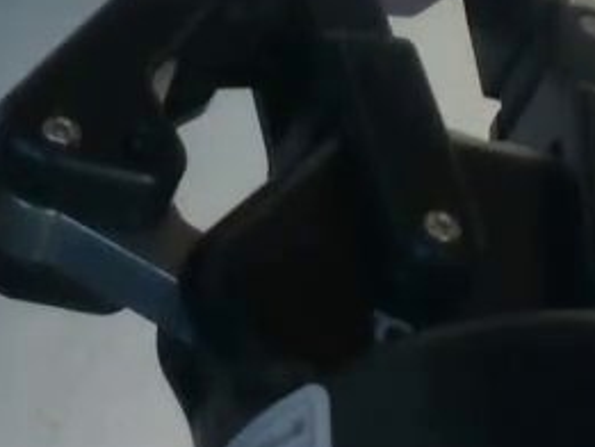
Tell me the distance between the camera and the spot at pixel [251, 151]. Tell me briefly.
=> The spot at pixel [251, 151] sits 36.4 cm from the camera.
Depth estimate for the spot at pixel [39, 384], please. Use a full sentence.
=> The spot at pixel [39, 384] lies at roughly 40.6 cm from the camera.
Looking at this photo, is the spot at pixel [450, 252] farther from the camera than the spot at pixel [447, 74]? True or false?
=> false
